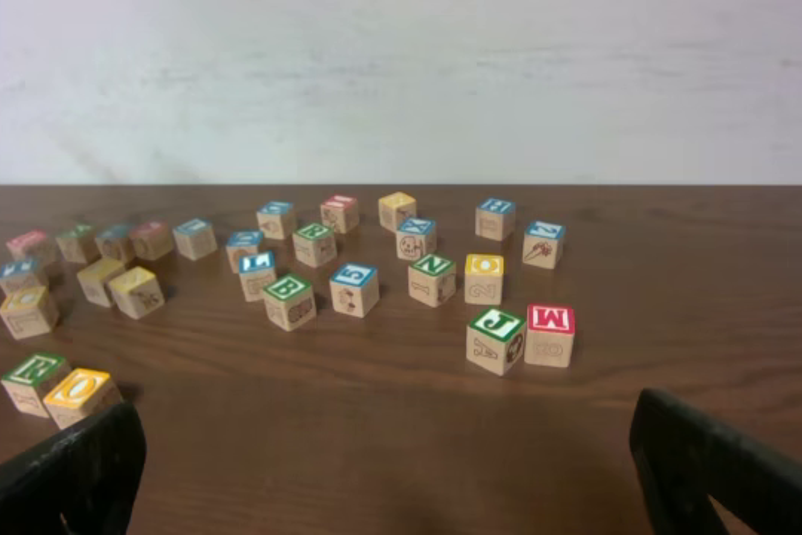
- width across the small wooden cube at [495, 329]: 4.2 cm
- nearer the camera, the small wooden cube at [495, 329] or the yellow-faced cube at [486, 265]: The small wooden cube
